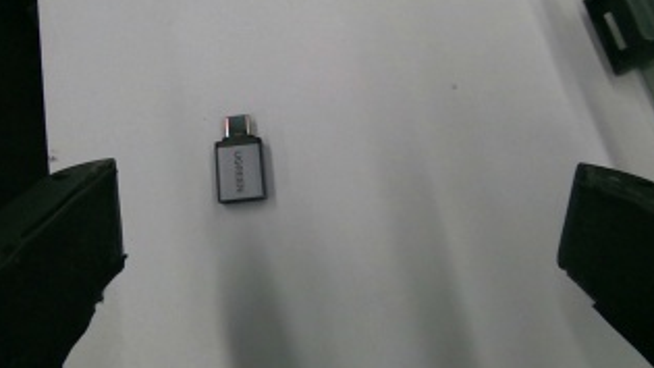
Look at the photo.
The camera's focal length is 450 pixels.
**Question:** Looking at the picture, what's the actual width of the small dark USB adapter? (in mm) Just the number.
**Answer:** 14

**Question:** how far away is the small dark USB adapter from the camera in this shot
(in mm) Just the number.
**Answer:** 135

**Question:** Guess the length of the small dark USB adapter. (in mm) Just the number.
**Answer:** 27

